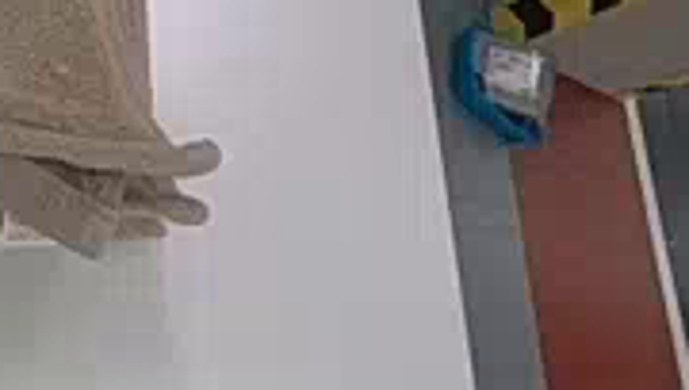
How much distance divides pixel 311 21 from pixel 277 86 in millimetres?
50

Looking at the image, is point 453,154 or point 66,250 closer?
point 66,250

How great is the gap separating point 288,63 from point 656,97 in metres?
3.100

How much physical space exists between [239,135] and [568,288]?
2.079m

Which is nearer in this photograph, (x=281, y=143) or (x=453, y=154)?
(x=281, y=143)

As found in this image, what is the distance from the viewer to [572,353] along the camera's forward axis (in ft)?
7.354

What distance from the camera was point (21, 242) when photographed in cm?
26.6

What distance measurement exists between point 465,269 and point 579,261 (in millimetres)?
594

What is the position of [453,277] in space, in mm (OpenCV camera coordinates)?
(55, 42, 444)

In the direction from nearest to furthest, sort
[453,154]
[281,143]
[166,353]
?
[166,353], [281,143], [453,154]

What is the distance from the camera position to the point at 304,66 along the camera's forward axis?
39.8cm

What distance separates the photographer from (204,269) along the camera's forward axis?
325 mm

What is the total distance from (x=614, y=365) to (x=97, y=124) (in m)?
2.340

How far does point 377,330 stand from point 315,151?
3.44 inches

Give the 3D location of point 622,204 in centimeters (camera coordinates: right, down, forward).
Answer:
(85.7, 2.5, 273.1)

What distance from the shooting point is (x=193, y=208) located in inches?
12.03

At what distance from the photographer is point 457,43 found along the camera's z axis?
214.8 centimetres

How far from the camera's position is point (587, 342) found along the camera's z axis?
7.653 feet

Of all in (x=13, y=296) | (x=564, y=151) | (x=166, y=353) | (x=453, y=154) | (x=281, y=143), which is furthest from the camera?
(x=564, y=151)

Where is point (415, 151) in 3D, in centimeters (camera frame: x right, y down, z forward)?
(3.6, -2.4, 44.8)

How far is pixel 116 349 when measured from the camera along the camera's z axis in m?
0.286

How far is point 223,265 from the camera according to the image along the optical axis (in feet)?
1.090
